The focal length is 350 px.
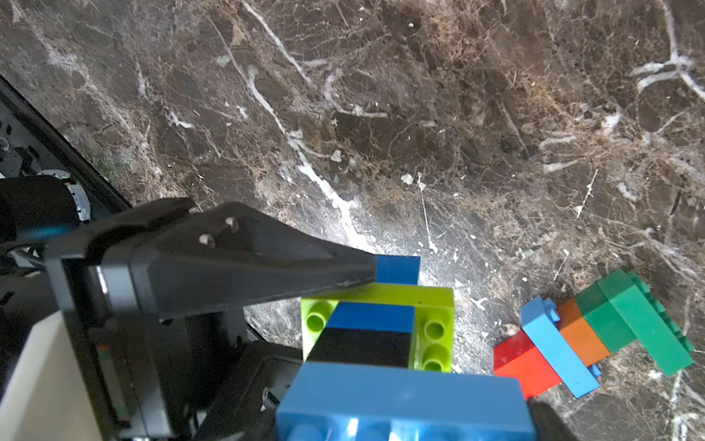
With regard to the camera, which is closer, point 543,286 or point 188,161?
point 543,286

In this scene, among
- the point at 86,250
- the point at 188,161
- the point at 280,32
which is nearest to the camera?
the point at 86,250

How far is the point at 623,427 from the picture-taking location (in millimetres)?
250

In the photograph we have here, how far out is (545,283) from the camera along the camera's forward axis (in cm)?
25.2

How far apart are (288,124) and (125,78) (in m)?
0.173

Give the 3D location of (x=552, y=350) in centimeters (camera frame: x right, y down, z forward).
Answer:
(14.5, 8.8, 22.9)

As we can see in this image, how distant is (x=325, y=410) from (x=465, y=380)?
0.039 metres

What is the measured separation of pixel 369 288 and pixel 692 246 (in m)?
0.235

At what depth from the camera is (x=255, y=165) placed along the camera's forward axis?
331 mm

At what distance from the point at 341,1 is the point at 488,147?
0.497 ft

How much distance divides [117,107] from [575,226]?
1.397ft

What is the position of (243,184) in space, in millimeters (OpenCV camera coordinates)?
(-97, -31, 341)

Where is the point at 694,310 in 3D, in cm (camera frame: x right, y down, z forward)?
(24.8, 6.1, 21.4)

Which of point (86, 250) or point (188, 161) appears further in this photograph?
point (188, 161)

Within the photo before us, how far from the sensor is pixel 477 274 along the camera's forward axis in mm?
271

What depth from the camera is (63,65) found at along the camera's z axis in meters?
0.392

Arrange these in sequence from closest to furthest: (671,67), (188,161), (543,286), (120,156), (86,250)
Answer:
(86,250)
(671,67)
(543,286)
(188,161)
(120,156)

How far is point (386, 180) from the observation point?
0.936 ft

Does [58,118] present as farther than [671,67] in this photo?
Yes

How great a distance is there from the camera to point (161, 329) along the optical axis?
139 mm

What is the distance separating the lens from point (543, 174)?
0.237 m

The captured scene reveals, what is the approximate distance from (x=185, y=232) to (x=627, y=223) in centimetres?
27.1

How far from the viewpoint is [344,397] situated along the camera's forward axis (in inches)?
3.60
